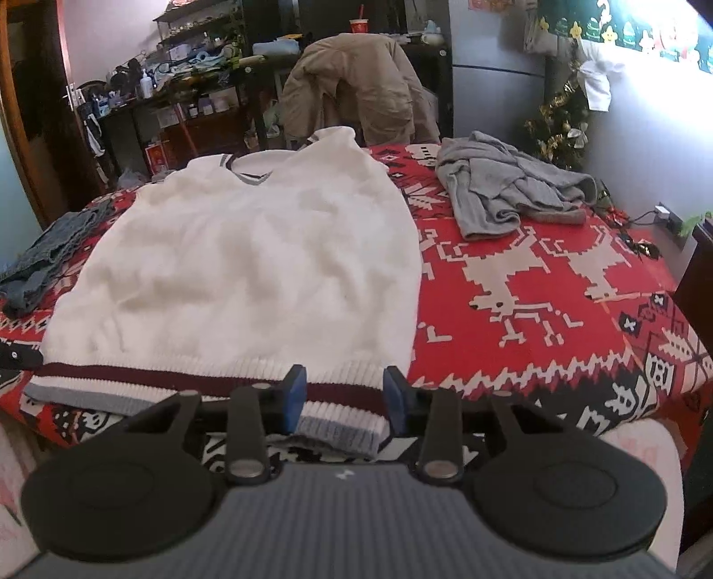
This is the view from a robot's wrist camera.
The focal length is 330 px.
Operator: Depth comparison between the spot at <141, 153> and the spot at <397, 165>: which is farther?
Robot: spot at <141, 153>
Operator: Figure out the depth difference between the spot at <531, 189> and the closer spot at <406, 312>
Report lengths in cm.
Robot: 11
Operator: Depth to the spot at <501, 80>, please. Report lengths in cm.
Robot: 121
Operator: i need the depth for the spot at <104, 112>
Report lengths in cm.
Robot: 156
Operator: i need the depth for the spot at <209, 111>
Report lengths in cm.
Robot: 160
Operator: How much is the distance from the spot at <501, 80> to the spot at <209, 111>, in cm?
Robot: 159
